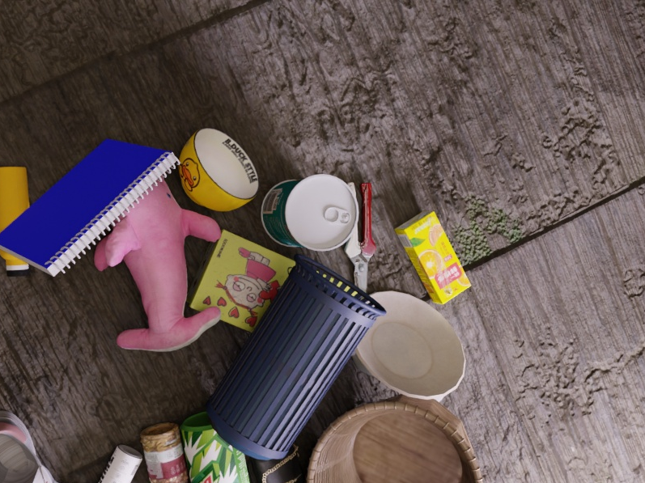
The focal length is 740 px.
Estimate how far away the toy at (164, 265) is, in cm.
97.5
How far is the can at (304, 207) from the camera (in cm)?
103.2
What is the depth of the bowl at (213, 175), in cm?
102.3
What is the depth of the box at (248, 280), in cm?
106.8
